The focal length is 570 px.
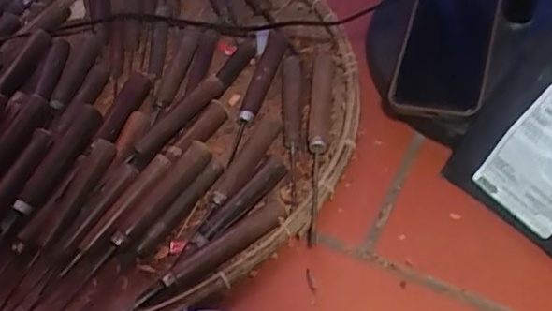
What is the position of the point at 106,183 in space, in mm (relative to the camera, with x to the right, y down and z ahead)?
(-145, 24, 490)

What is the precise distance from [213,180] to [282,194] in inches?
2.44

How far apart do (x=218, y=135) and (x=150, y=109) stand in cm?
7.5

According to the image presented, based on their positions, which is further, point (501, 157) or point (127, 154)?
point (127, 154)

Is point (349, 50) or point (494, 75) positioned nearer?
point (494, 75)

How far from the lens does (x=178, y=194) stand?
1.596 ft

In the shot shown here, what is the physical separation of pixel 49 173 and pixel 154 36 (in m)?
0.19

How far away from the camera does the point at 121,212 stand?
1.553 ft

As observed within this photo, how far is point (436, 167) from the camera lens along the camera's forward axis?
49.9 cm

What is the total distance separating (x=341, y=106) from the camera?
1.762 ft

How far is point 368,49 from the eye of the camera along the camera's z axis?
1.858 feet

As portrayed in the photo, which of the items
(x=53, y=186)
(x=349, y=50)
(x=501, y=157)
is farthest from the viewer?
(x=349, y=50)

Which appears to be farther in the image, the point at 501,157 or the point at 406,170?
the point at 406,170

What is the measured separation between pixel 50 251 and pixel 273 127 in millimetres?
218

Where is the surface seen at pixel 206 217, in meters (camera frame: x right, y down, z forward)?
(-0.058, 0.052, 0.481)

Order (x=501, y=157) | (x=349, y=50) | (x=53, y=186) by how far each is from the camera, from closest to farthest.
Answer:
(x=501, y=157), (x=53, y=186), (x=349, y=50)

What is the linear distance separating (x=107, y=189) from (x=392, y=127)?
0.26 metres

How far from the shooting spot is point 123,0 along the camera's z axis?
26.48 inches

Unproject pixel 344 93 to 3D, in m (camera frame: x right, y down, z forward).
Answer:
(0.065, -0.059, 0.540)

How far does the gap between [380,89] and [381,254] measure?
161 mm

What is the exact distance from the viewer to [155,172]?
1.593 ft

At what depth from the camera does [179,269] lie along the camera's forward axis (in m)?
0.45

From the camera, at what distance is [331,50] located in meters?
0.57
